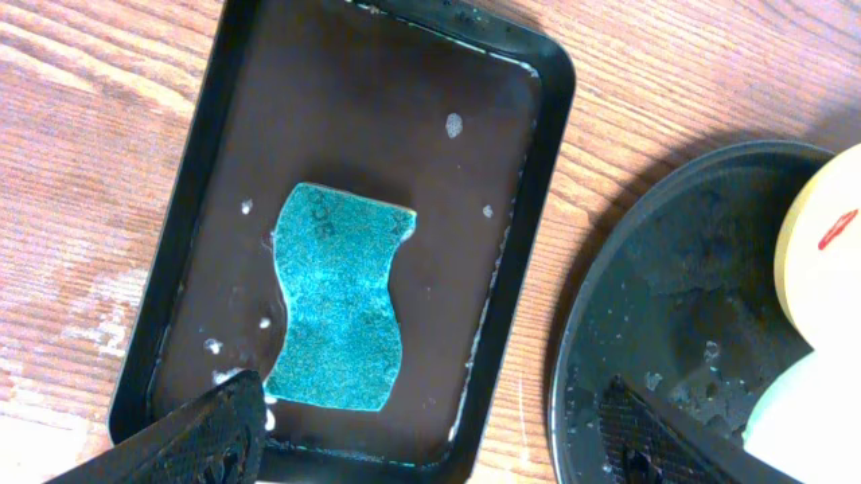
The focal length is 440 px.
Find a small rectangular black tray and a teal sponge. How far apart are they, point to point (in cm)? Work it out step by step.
Small rectangular black tray: at (405, 81), depth ≈ 26.1 cm
Teal sponge: at (338, 296), depth ≈ 25.5 cm
Difference across the image ≈ 13.4 cm
Depth difference = 26.1 - 25.5 = 0.6 cm
Straight-line distance = sqrt(difference across the image^2 + depth difference^2) = sqrt(13.4^2 + 0.6^2) = 13.4 cm
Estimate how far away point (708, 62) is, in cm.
31.8
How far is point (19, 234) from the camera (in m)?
0.223
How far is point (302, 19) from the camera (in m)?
0.246
